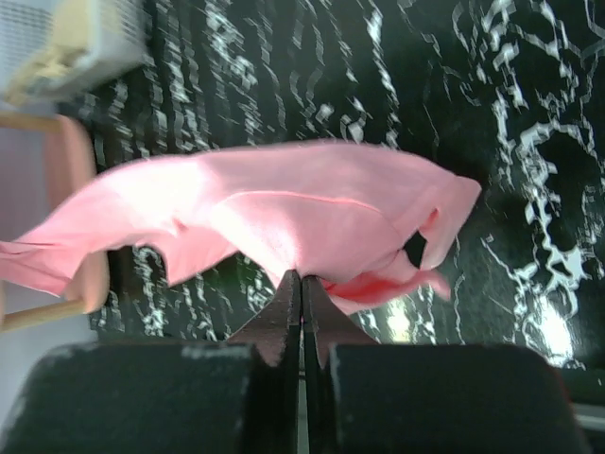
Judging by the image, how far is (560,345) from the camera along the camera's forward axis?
32.7 cm

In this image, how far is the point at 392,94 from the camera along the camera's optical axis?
15.26 inches

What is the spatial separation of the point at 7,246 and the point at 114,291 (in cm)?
29.9

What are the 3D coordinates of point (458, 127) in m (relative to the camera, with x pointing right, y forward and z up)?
(0.147, 0.356, 0.100)

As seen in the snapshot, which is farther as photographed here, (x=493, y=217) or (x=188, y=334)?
(x=188, y=334)

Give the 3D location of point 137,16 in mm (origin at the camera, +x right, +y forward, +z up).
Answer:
(-268, 581, 340)

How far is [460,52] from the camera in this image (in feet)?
1.141

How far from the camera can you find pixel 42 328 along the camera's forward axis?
756 millimetres

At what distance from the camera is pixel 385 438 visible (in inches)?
1.14

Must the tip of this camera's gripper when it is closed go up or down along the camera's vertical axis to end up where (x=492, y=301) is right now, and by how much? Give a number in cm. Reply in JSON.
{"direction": "down", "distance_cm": 4.8}

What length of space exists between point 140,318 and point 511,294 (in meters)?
0.614

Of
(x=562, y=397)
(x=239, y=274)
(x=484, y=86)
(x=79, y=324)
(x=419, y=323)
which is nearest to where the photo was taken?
(x=562, y=397)

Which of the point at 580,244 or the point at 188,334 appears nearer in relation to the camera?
the point at 580,244

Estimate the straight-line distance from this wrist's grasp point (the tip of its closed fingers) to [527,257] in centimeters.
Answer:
27.5

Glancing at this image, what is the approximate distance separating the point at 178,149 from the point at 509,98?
0.458 m

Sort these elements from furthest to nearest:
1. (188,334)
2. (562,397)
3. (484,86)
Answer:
(188,334), (484,86), (562,397)

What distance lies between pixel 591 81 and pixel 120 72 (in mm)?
663

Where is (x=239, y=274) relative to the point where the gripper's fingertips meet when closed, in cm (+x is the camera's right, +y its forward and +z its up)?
(-9.4, 38.4, -4.4)

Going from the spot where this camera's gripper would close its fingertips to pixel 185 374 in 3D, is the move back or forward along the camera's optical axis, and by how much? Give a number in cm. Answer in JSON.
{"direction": "back", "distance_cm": 11.7}

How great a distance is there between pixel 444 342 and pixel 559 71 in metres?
0.271

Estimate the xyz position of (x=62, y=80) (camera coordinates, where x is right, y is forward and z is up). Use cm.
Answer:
(-37.4, 56.2, 23.1)

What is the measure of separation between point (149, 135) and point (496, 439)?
0.672m

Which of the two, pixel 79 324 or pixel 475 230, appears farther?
pixel 79 324

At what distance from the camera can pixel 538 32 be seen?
314 millimetres

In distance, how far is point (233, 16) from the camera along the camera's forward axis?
494mm

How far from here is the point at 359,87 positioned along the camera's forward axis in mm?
407

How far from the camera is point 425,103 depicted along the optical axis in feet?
1.215
